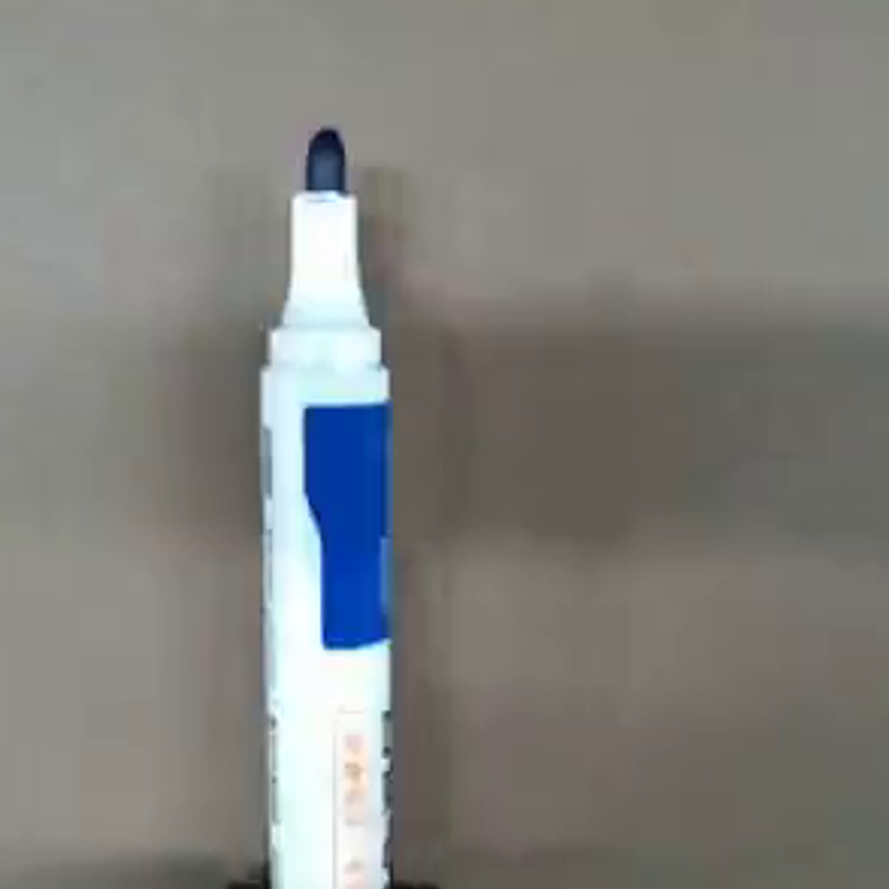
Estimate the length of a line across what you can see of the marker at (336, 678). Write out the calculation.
True span ≈ 1.4 cm
Edges: (267, 678), (388, 678)
Apparent span = 388 - 267 = 121 px
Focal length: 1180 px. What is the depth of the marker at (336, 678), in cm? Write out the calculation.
Distance = focal length · true span / apparent span = 1180 · 1.4 / 121 = 13.7 cm
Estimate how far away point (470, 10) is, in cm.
14.7
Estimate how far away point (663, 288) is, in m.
0.15
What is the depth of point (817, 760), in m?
0.17
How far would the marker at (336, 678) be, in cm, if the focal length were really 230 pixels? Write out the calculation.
Distance = focal length · true span / apparent span = 230 · 1.4 / 121 = 2.7 cm
